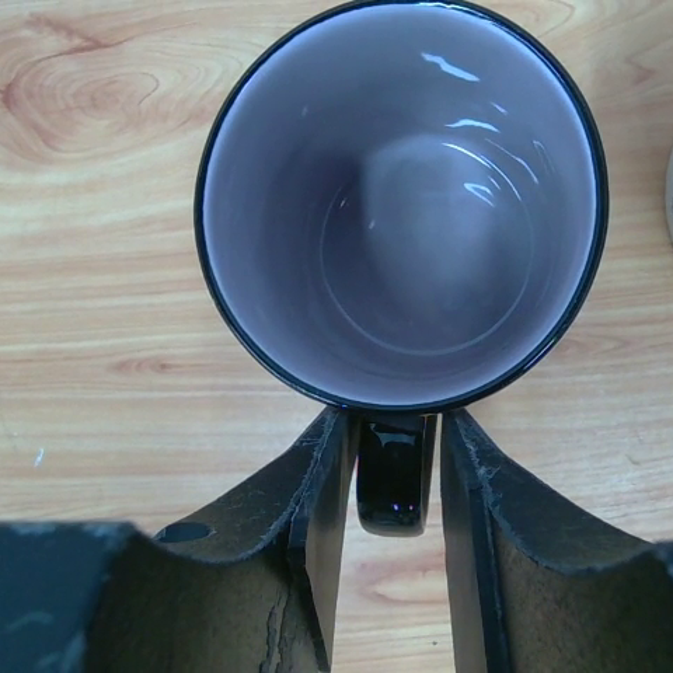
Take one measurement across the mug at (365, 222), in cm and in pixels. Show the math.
Actual size ≈ 8.6 cm
Endpoints: (218, 116), (545, 352)
Size in pixels = √((545 - 218)² + (352 - 116)²) = 403 px
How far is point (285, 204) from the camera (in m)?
0.156
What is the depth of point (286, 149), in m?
0.148
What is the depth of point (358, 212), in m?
0.176
